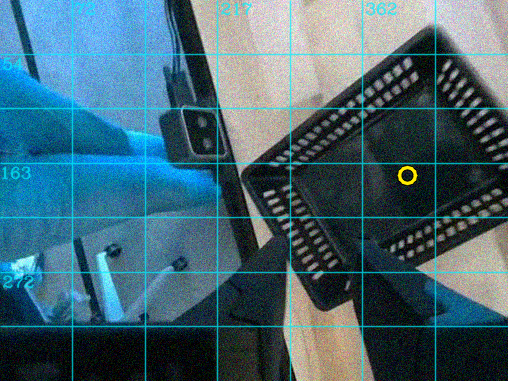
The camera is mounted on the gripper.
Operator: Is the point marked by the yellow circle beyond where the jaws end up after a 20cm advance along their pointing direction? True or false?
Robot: False.
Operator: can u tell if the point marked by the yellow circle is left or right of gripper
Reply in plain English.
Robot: Right, that's it.
